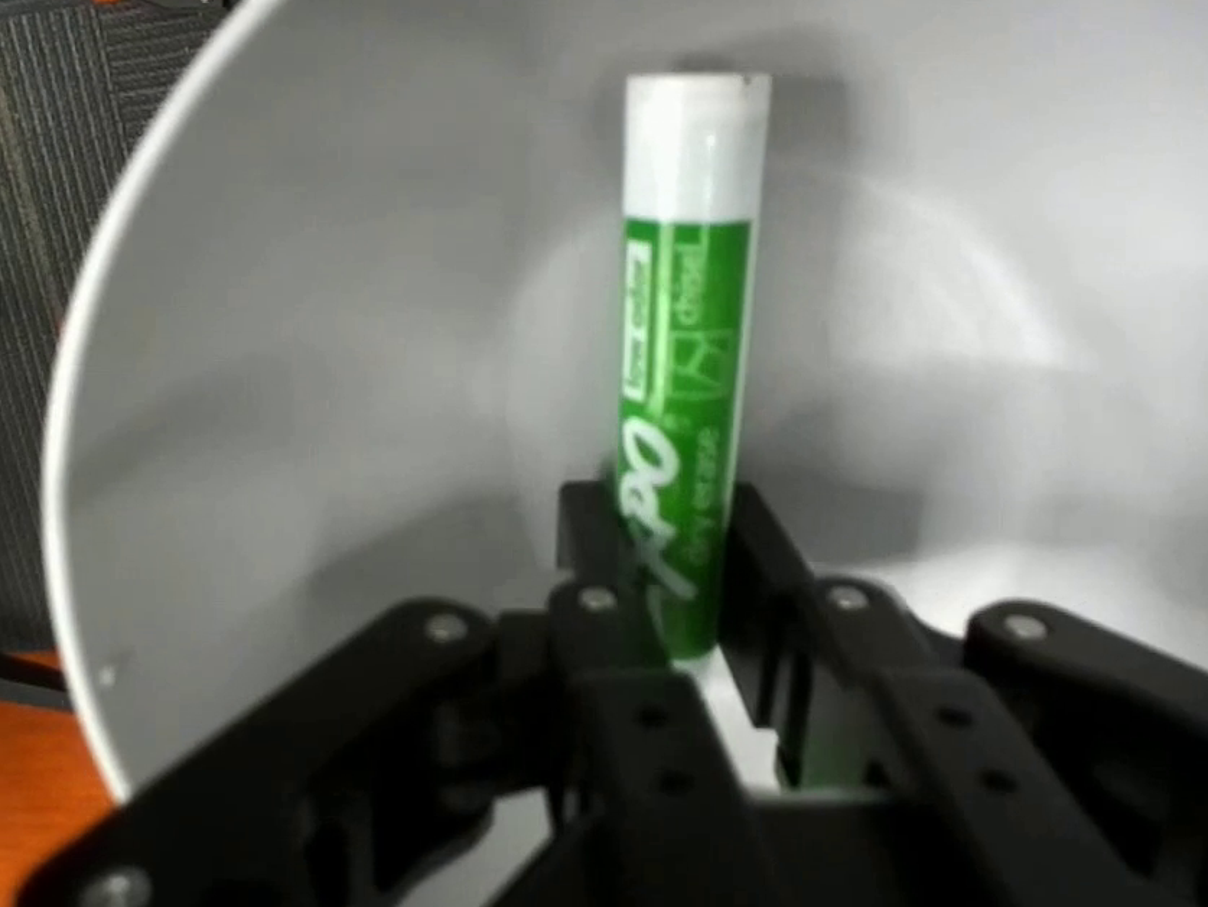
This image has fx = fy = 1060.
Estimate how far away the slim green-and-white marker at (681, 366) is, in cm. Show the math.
Actual size ≈ 1.6 cm
Opposite edges: (621, 364), (739, 369)
Size in pixels = sqrt((739 - 621)^2 + (369 - 364)^2) = 118 px
Depth = focal length * actual size / size in pixels = 1060 * 1.6 / 118 = 14.4 cm
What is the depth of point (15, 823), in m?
1.091
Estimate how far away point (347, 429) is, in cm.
15.0
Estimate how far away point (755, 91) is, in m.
0.132
